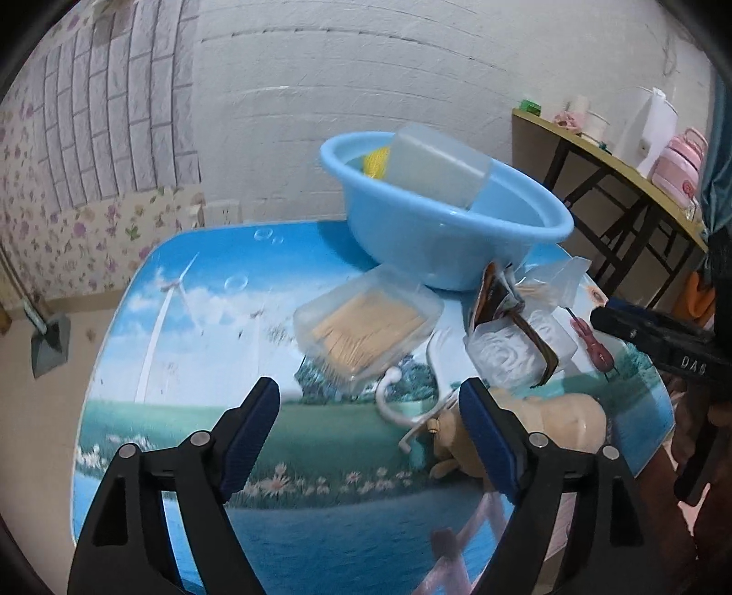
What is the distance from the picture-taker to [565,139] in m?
0.589

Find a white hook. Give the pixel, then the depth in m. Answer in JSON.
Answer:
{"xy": [383, 400], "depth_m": 0.158}

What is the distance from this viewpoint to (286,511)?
110mm

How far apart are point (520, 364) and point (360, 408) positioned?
4.31 inches

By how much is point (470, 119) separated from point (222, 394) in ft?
2.783

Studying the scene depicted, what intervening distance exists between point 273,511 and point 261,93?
0.740 meters

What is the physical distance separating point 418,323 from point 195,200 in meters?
0.745

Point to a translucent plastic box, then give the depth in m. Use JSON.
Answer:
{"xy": [435, 165], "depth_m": 0.141}

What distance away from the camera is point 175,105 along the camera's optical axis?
43.1 centimetres

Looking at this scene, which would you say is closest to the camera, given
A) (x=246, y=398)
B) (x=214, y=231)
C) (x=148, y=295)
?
(x=246, y=398)

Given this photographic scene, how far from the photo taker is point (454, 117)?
2.052 feet

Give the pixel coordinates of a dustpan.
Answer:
(51, 339)

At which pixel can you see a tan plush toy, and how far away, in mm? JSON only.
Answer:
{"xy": [549, 421], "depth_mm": 112}

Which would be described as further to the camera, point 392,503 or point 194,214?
point 194,214

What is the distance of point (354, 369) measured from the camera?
167 millimetres

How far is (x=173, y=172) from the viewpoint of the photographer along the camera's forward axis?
55.8cm

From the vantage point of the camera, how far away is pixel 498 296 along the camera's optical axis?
19.2 centimetres

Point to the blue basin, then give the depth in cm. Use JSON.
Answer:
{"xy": [458, 247], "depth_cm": 18.7}

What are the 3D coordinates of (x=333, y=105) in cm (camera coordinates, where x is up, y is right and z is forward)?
(48.9, -8.1, 55.5)

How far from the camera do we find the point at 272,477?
122 millimetres

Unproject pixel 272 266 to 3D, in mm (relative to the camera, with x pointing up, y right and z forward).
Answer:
(35, -85, 241)

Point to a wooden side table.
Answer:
(619, 168)

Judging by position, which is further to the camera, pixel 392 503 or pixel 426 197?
pixel 426 197
